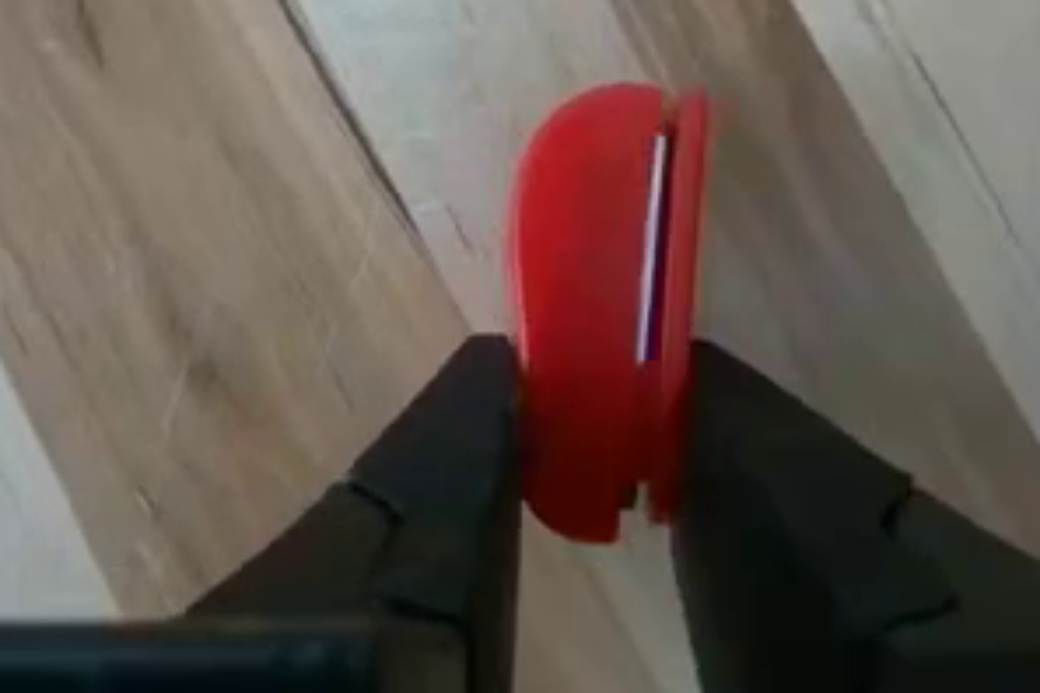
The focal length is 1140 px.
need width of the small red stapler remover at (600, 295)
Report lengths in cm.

1.5cm

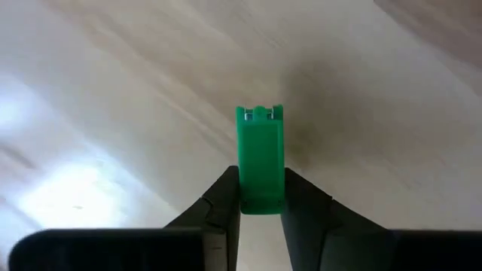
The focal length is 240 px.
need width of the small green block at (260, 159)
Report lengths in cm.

1.6cm

